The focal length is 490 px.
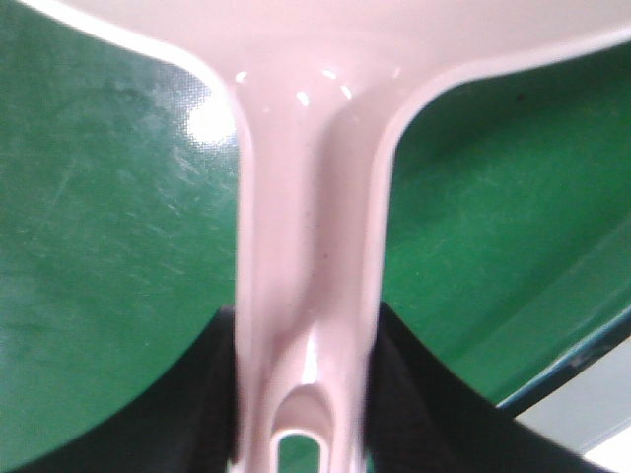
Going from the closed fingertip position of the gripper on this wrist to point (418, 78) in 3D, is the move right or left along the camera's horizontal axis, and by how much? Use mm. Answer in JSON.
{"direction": "right", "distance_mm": 33}

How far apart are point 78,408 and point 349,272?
0.842 ft

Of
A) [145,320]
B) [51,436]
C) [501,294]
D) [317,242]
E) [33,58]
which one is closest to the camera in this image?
[317,242]

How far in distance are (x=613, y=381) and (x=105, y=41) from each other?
9.19 inches

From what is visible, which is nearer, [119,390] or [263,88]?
[263,88]

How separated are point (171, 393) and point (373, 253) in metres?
0.10

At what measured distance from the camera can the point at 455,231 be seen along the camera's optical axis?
19.5 cm

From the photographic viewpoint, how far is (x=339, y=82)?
0.11 metres

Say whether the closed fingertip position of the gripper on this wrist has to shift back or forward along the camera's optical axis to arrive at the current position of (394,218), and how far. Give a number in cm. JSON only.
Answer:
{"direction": "forward", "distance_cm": 7.5}

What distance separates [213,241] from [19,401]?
7.41 inches

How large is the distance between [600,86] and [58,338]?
27.0cm

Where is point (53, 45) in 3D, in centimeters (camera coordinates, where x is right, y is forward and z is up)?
(-8.7, 17.1, 5.9)

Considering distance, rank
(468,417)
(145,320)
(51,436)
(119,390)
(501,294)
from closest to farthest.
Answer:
(468,417) → (501,294) → (145,320) → (119,390) → (51,436)

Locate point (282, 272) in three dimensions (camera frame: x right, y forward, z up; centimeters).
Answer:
(-0.5, 10.6, -1.3)

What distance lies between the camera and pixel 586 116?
16.5cm

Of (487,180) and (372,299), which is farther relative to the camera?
(487,180)

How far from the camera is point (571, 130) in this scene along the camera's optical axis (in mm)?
168

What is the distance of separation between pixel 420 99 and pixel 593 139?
65 millimetres

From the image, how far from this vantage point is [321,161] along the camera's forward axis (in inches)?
4.25

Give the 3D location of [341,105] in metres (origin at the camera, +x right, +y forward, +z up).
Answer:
(0.009, 0.110, 0.025)

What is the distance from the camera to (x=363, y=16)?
0.13m

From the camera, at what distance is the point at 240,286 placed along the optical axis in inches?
5.06

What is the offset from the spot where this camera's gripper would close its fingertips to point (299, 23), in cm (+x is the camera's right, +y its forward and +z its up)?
(-0.1, 0.7, 8.0)

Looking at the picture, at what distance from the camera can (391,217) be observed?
19.5 centimetres

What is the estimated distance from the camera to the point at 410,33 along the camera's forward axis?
128 millimetres

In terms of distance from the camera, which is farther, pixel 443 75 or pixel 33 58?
pixel 33 58

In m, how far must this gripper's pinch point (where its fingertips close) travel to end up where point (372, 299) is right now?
0.03
